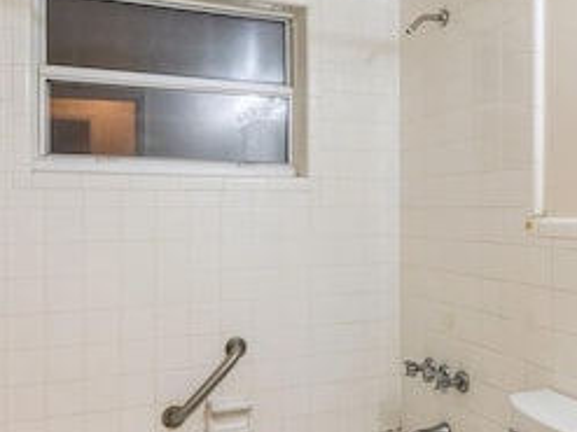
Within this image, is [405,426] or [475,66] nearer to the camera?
[475,66]

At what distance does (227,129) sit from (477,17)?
3.31 ft

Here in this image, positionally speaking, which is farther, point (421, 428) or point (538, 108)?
point (421, 428)

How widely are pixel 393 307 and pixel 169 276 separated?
3.02 feet

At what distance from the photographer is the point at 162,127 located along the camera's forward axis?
229 cm

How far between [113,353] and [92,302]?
0.19 m

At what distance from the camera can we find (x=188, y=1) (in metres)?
2.34

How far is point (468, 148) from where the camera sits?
2041mm

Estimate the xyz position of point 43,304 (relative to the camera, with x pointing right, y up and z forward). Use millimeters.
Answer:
(-804, -299, 2117)

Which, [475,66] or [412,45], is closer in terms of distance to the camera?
[475,66]

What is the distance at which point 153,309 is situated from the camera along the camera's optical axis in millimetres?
2217

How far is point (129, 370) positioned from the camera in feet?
7.19

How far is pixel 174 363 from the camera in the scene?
2231 mm

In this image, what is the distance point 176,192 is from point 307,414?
0.99m

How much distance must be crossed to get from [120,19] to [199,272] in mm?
966

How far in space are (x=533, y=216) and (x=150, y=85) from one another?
1429mm

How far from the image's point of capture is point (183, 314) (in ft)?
7.36

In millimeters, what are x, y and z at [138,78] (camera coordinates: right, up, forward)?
(-526, 499, 2260)

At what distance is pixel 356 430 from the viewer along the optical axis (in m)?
2.41

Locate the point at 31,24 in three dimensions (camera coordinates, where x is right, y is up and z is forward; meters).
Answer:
(-0.85, 0.64, 2.14)

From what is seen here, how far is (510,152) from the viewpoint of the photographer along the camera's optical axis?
71.9 inches
